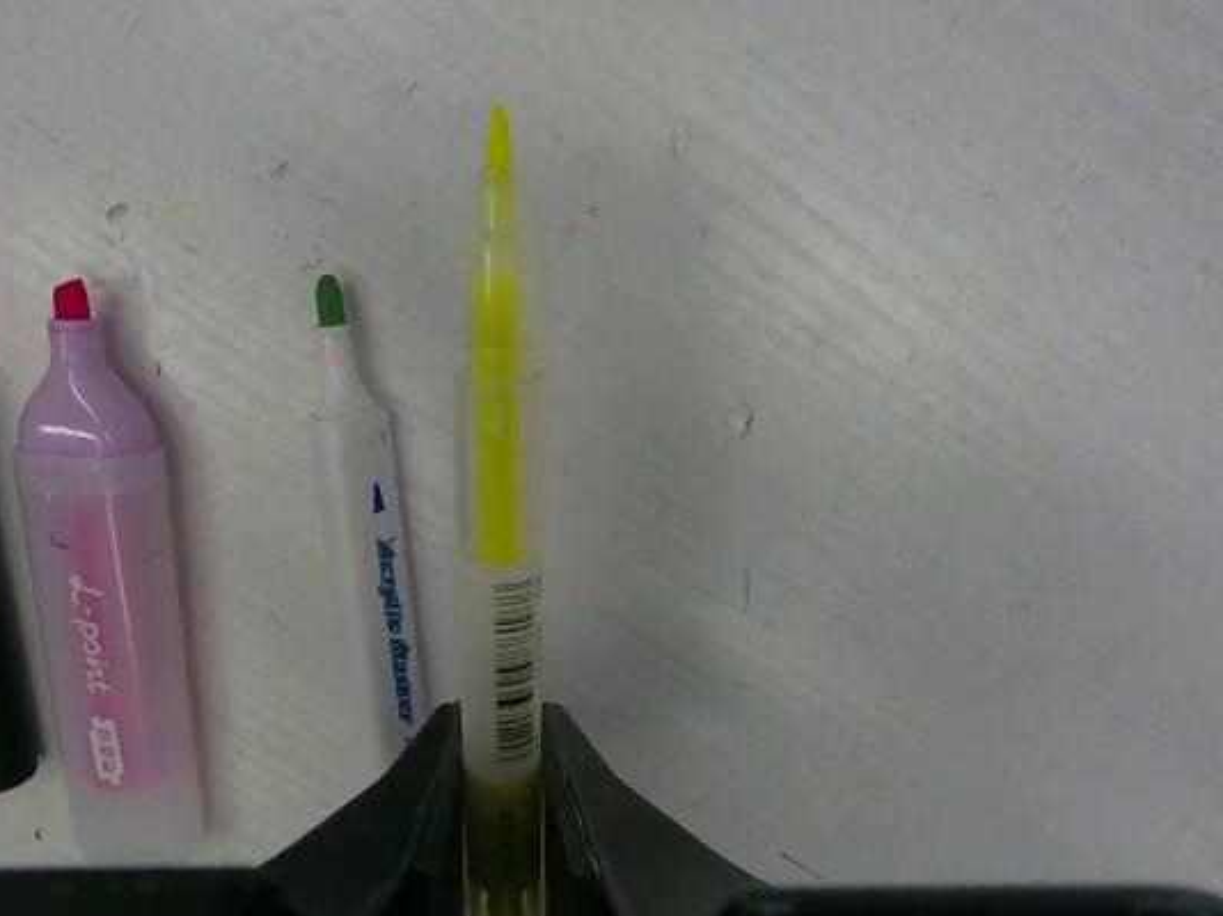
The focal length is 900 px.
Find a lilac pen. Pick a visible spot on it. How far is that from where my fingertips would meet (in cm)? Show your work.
Where the fingertips would meet: at (499, 672), depth ≈ 14.9 cm
Lilac pen: at (90, 456), depth ≈ 13.7 cm
Forward = object depth - fingertip depth = 13.7 - 14.9 = -1.2 cm
Right of the fingertips ≈ -6.2 cm
Down from the fingertips ≈ -3.4 cm
Distance = √(forward² + right² + down²) = √((-1.2)² + (-6.2)² + (-3.4)²) = 7.2 cm
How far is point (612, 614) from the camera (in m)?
0.15
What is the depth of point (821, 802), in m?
0.16
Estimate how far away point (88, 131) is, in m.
0.13
